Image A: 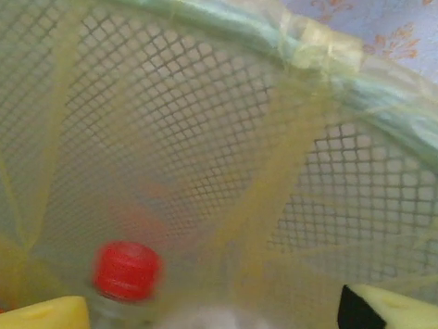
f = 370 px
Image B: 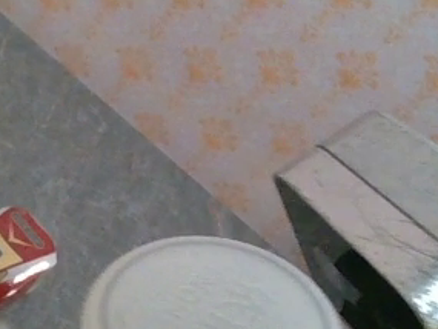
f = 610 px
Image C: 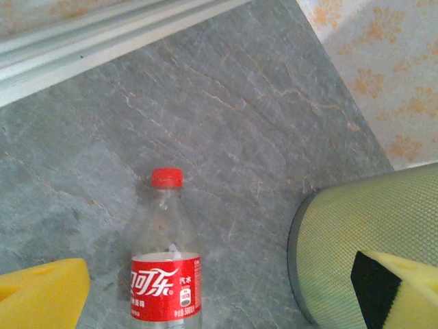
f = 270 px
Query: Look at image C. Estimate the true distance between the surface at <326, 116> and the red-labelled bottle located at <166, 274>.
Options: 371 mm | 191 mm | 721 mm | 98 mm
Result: 371 mm
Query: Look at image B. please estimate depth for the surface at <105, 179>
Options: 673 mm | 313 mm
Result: 673 mm
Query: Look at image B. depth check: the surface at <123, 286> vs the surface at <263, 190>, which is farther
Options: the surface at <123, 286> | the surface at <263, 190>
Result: the surface at <263, 190>
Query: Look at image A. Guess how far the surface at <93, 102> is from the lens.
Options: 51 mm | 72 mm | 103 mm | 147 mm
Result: 103 mm
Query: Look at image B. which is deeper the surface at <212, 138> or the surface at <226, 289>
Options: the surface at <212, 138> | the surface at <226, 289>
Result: the surface at <212, 138>
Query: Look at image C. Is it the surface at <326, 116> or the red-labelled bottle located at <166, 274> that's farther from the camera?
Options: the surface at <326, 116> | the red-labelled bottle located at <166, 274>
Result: the surface at <326, 116>
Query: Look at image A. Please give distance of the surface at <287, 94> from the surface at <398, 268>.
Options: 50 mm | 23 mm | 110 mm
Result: 50 mm
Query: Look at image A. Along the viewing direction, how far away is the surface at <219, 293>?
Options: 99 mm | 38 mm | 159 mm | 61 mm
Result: 159 mm
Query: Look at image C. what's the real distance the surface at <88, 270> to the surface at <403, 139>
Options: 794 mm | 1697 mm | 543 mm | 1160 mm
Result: 543 mm
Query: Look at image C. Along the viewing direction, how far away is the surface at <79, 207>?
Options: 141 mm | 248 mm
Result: 248 mm
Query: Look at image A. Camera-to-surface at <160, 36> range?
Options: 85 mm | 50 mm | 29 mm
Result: 85 mm
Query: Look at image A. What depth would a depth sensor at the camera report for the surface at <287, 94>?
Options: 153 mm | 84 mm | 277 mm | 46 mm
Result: 84 mm
